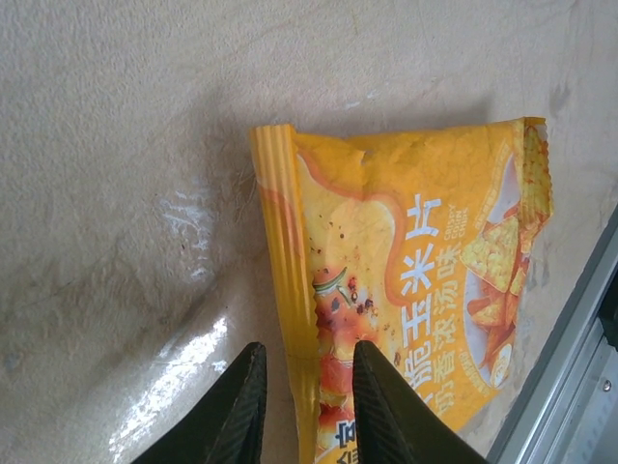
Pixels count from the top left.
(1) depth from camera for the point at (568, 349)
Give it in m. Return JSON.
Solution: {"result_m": 0.272}
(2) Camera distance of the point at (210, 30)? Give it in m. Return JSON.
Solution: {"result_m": 0.094}
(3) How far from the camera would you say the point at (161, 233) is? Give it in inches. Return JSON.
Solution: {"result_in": 3.8}
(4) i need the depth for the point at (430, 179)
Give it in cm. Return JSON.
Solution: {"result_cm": 11.8}
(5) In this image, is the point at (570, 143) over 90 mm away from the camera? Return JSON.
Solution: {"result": true}
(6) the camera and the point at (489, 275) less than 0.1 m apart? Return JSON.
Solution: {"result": false}
